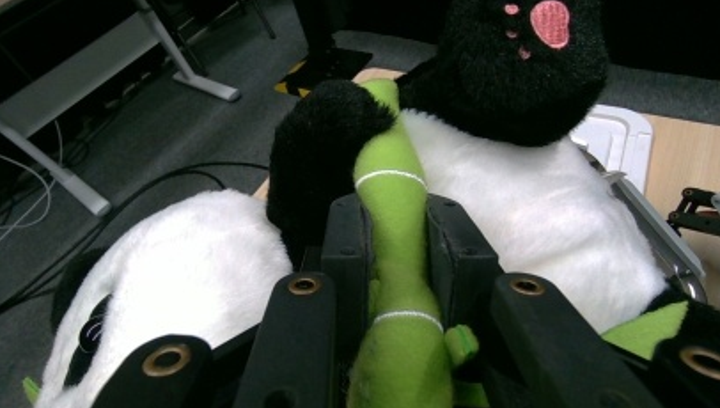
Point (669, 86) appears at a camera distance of 131.3 cm.
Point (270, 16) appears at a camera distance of 227.5 cm.
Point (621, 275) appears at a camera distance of 9.0 cm.
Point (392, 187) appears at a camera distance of 9.8 cm.
